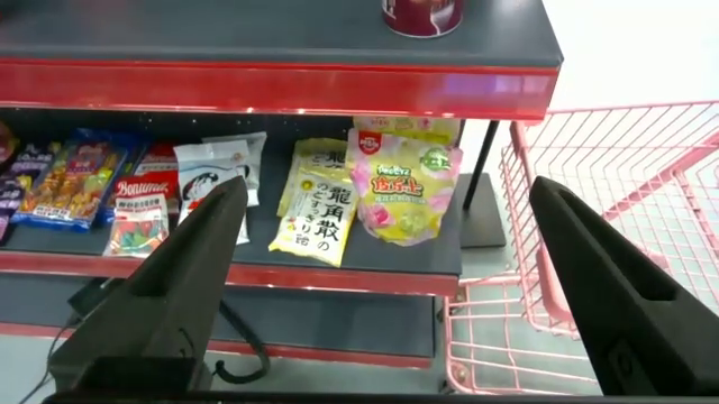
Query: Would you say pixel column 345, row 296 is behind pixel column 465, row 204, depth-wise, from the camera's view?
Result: No
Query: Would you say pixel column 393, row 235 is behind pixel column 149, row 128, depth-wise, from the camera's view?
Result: No
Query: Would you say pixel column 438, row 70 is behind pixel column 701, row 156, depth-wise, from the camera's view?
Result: No
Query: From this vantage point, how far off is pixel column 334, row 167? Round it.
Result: Maybe 73 cm.
